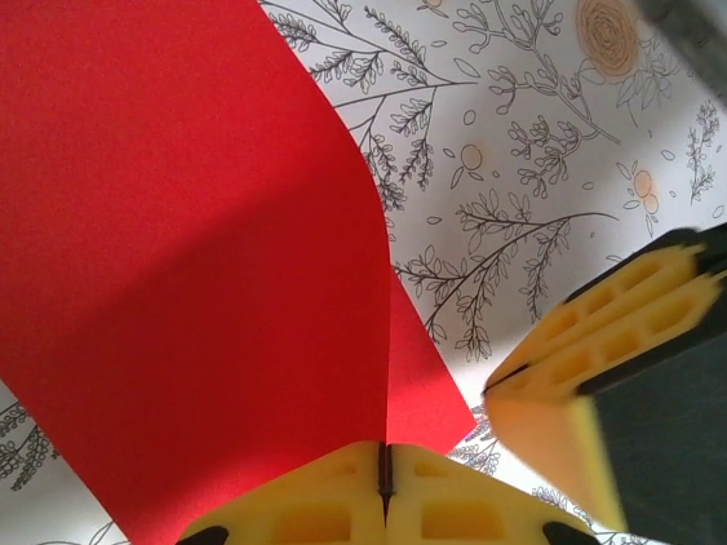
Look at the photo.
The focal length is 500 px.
Point (438, 426) is how far from the camera, in centimeters? -> about 15.9 centimeters
If I drew a straight line from point (331, 413) to point (464, 532), how long would it be, in centimeters? -> about 7.5 centimeters
From this vantage point, how far off is point (464, 532), in centimeters? -> about 7.0 centimeters
